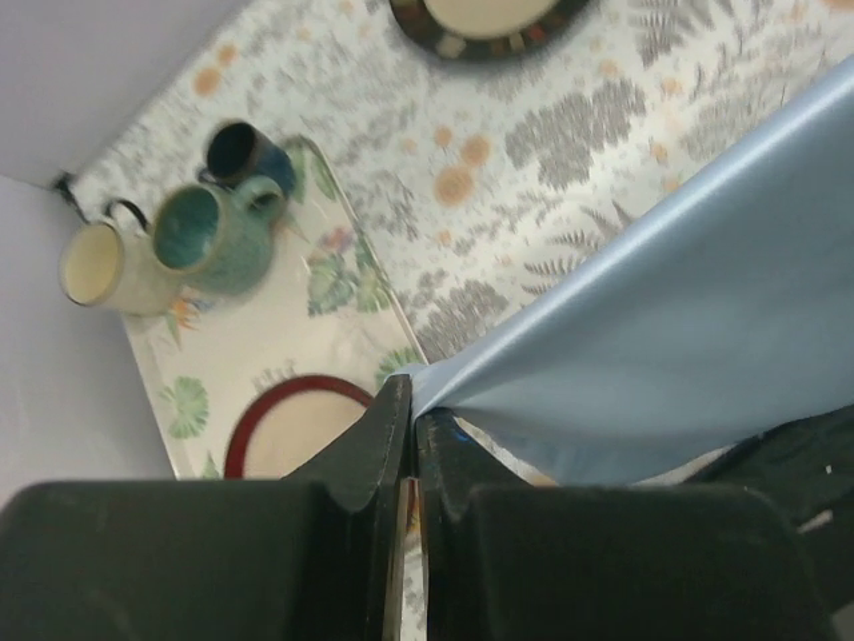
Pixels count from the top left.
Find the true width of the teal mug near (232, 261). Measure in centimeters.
11.6 cm
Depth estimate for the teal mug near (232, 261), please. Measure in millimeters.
508 mm
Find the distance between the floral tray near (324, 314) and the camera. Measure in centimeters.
53.8 cm
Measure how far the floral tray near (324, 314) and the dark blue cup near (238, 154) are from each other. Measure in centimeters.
18.2 cm
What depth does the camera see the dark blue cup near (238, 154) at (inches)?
20.6 in
